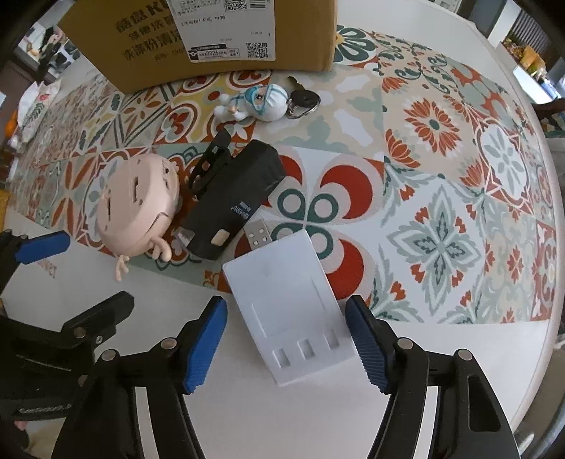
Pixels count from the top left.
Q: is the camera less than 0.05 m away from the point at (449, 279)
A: No.
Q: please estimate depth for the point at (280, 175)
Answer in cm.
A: 12.3
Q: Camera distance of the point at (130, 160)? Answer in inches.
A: 4.6
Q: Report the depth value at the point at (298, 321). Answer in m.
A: 0.101
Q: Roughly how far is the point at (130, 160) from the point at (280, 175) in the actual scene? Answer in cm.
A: 10.0
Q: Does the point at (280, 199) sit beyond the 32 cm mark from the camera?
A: No.
